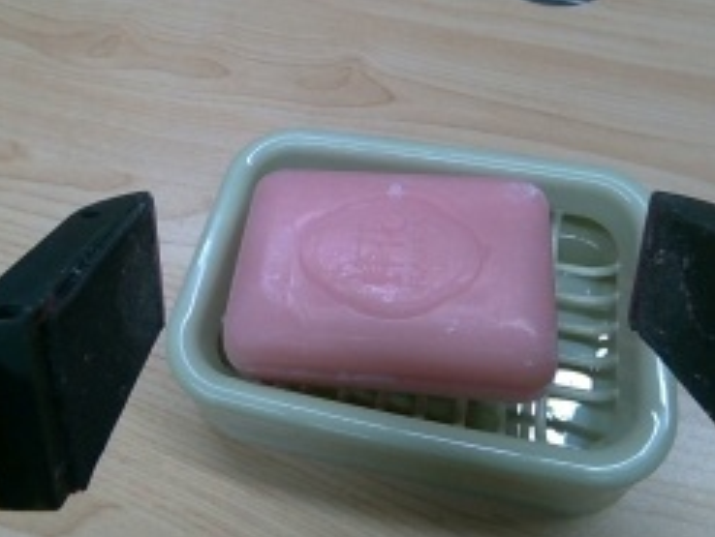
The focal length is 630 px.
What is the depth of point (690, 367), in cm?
8.6
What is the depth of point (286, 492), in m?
0.17
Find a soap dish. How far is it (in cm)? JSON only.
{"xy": [553, 454], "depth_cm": 13.7}
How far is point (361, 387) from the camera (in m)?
0.15
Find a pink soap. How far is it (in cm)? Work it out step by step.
Pixel: (393, 285)
Endpoints: (236, 274), (552, 292)
Size in pixels = sqrt((552 - 236)^2 + (292 - 274)^2) = 317 px
Actual size ≈ 7.5 cm
Depth = focal length * actual size / size in pixels = 630 * 7.5 / 317 = 14.9 cm
